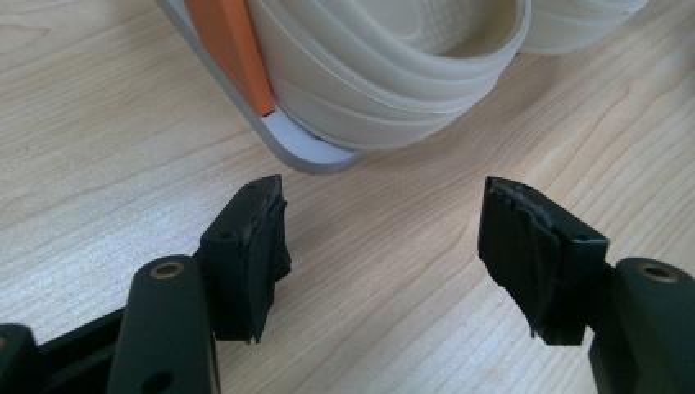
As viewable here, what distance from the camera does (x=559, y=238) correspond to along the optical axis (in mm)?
72

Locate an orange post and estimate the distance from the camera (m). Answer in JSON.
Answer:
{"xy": [233, 50], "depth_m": 0.113}

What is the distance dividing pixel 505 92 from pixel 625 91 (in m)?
0.093

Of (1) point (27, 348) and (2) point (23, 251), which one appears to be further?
(2) point (23, 251)

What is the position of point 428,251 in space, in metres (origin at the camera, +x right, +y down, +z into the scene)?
(0.034, 0.023, 0.147)

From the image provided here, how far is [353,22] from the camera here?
92 mm

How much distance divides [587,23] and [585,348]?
0.142 meters

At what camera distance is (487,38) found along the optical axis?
0.113 metres

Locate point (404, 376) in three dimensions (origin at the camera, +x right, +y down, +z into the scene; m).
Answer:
(0.021, 0.066, 0.129)

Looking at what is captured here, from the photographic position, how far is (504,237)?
0.090m

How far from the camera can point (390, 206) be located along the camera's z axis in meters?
0.148

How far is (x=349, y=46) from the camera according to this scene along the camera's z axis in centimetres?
9.5

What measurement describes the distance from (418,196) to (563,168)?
0.087 m

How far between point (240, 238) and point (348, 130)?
0.064 metres

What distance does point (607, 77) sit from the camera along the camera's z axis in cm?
21.5

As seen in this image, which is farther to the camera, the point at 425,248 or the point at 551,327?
the point at 425,248

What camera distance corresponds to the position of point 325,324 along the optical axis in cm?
12.7

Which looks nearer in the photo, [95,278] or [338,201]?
[95,278]
